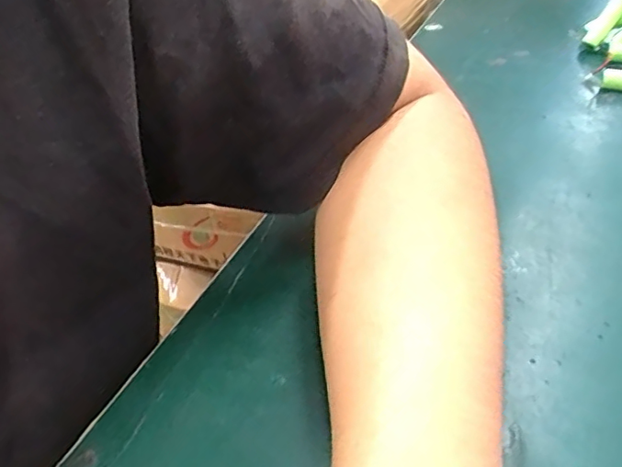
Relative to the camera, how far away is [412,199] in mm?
234

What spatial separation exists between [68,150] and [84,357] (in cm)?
11.0

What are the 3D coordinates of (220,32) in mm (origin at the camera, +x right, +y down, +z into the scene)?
(-34, -75, 207)

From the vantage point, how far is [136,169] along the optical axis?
0.224 metres

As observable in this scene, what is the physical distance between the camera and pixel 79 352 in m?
0.263

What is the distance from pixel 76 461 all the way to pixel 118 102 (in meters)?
0.147

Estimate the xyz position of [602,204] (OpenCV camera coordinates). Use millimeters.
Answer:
(173, -17, 327)

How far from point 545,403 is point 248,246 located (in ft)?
0.554

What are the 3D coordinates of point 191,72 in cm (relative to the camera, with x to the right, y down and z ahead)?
(-4.6, -6.2, 21.2)

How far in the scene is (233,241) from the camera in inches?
25.27

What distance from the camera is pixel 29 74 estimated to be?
18.4cm

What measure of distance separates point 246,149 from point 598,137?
268mm

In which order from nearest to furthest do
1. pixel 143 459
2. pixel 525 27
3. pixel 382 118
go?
1. pixel 143 459
2. pixel 382 118
3. pixel 525 27

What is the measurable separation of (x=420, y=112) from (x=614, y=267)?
12.8cm

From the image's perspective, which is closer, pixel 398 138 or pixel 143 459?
pixel 143 459

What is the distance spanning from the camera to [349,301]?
0.213 metres

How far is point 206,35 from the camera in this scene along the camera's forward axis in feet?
0.674

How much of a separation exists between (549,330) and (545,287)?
0.092 ft

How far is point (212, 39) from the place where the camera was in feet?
0.679

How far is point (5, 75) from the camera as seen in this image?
18.1cm

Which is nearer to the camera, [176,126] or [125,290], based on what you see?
[176,126]

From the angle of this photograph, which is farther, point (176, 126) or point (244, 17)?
point (176, 126)

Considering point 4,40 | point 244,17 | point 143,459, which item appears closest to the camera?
point 4,40
